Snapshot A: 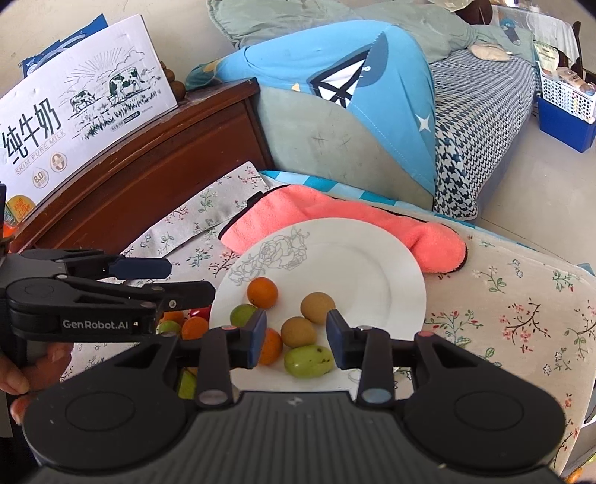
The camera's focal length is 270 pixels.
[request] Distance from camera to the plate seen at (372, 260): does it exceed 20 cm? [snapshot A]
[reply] Yes.
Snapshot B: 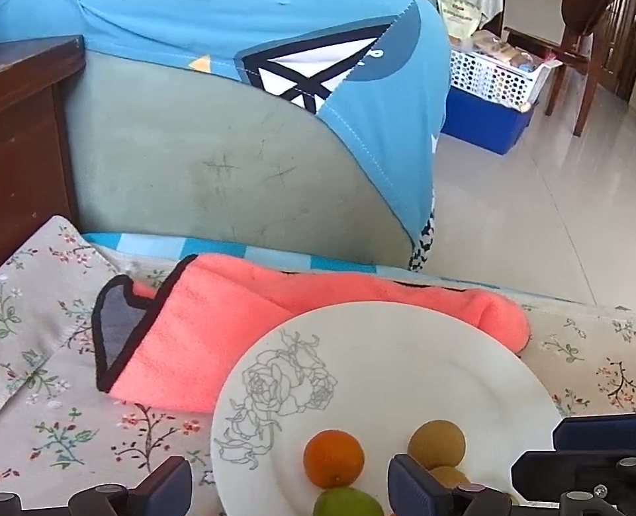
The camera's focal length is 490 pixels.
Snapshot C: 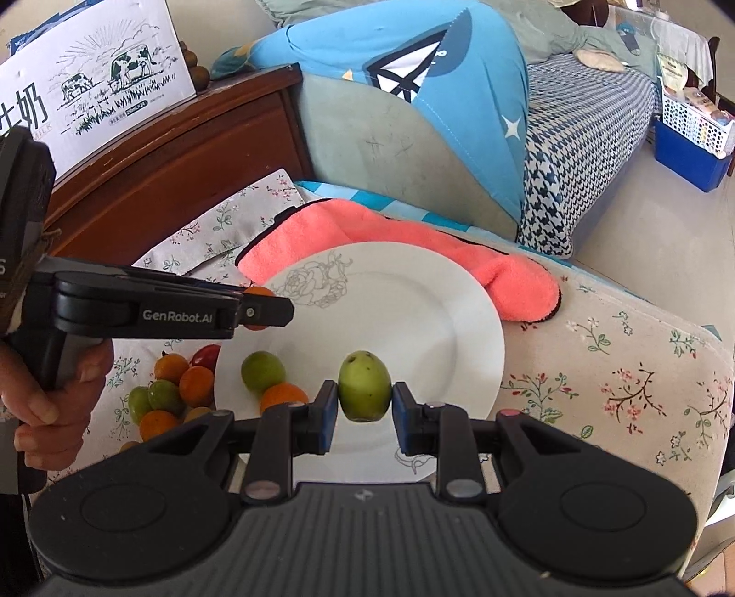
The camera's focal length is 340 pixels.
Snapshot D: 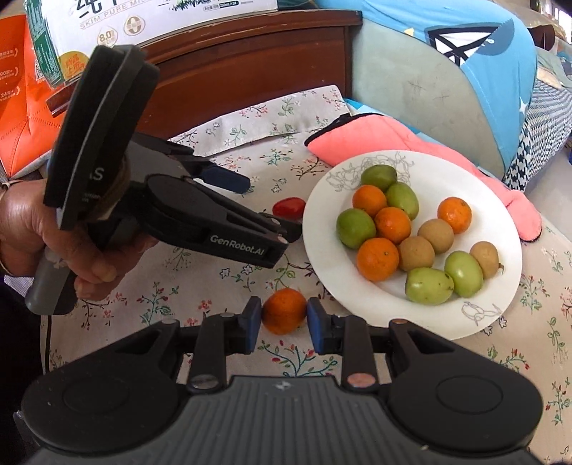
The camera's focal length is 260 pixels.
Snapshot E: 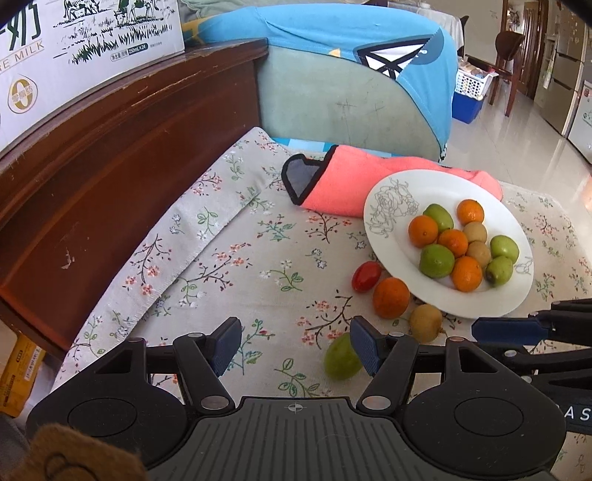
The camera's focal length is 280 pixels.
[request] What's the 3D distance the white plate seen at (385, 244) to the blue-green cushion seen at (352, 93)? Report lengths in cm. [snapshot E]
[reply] Approximately 26.7 cm.
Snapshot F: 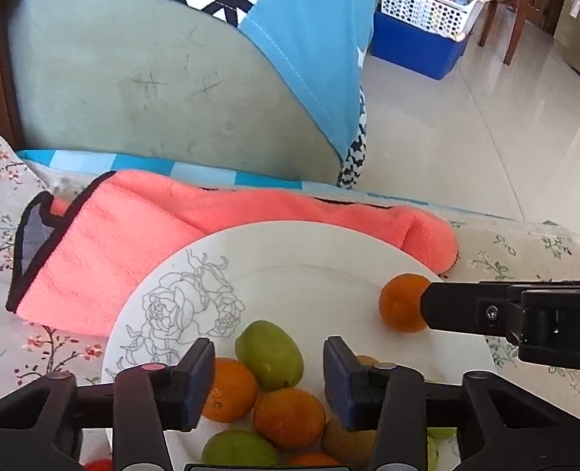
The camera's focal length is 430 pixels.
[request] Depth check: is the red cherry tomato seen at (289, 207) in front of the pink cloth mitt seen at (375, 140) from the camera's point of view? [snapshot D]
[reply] Yes.
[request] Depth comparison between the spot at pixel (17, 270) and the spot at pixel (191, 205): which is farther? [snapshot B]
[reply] The spot at pixel (191, 205).
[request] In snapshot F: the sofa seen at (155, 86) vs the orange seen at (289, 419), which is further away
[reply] The sofa.
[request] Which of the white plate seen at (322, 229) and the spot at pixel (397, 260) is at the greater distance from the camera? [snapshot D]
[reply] The white plate seen at (322, 229).
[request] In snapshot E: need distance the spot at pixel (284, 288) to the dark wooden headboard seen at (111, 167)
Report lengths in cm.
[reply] Approximately 18.6 cm.
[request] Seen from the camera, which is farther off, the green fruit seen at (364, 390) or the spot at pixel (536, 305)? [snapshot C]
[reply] The spot at pixel (536, 305).
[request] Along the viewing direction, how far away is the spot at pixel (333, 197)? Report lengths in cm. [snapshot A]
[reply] Approximately 38.9 cm.
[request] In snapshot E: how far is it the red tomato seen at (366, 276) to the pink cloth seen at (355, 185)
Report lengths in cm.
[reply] Approximately 12.6 cm.
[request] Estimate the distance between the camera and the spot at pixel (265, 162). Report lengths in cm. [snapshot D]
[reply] Approximately 31.3 cm.
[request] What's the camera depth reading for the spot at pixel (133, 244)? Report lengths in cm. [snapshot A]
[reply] Approximately 38.3 cm.
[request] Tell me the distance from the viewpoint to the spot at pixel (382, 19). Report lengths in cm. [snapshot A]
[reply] Approximately 74.8 cm.
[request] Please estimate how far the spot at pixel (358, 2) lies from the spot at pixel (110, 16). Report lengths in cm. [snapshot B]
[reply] Approximately 19.2 cm.
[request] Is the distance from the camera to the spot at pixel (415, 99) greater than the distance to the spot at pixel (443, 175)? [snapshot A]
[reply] No.
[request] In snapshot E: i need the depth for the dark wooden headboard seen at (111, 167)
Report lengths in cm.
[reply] Approximately 18.7 cm.
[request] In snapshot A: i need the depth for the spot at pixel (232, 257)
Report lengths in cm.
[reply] Approximately 35.2 cm.
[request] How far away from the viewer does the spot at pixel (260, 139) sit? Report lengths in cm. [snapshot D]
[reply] Approximately 36.0 cm.
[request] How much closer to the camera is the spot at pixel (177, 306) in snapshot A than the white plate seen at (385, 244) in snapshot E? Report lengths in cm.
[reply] 7.8 cm.
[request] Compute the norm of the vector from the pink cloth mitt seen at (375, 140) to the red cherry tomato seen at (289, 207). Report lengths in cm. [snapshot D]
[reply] Approximately 14.5 cm.
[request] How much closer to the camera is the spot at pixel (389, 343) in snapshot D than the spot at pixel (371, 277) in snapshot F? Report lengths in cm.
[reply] 17.4 cm.
